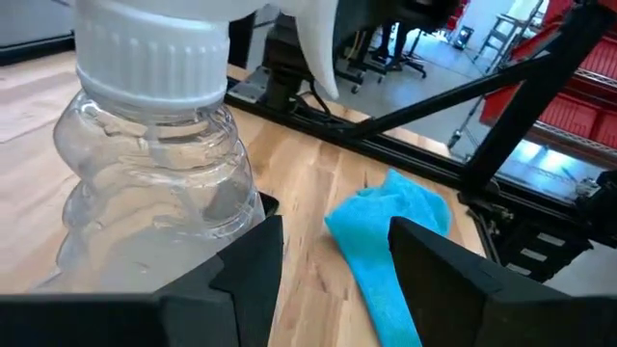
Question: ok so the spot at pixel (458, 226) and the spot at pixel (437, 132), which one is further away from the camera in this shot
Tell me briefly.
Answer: That would be the spot at pixel (437, 132).

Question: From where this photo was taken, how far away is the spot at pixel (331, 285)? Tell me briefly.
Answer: Its depth is about 12.7 inches.

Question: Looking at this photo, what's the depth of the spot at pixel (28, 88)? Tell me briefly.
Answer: Estimated at 16.8 inches.

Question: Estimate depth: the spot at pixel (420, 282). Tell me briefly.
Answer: Its depth is about 3.3 inches.

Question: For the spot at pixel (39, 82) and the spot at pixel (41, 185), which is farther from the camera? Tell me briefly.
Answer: I'd go with the spot at pixel (39, 82).

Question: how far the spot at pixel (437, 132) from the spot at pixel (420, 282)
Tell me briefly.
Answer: About 105.8 inches.

